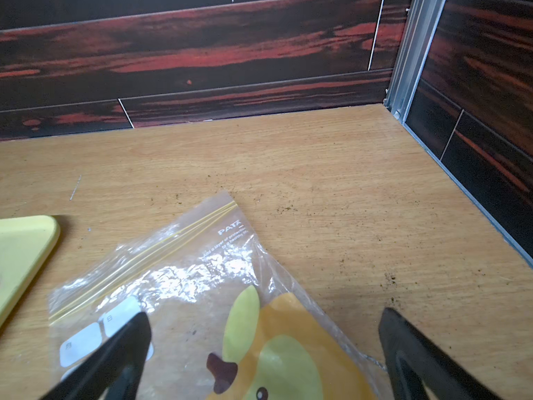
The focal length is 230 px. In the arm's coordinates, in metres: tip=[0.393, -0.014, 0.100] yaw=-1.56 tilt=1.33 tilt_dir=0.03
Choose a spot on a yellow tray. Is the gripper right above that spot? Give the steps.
Yellow tray: pixel (17, 242)
Spot straight below the gripper: (271, 382)
Offset right in the image: about -0.271 m
Offset up in the image: about 0.114 m
Image right, in the arm's axes = (cos(yaw), sin(yaw)) = (cos(-1.56), sin(-1.56)) = (0.011, -1.000)
Image up, in the arm's axes = (-sin(yaw), cos(yaw)) = (1.000, 0.011)
Move = offset right * image right + offset up * image up = -0.271 * (0.011, -1.000) + 0.114 * (1.000, 0.011) = (0.111, 0.272) m
Goal = tip + move = (0.393, -0.014) + (0.111, 0.272) = (0.504, 0.258) m
Distance to move = sqrt(0.111^2 + 0.272^2) = 0.294 m
Lined up (within 0.02 m)? 0.294 >= 0.02, so no
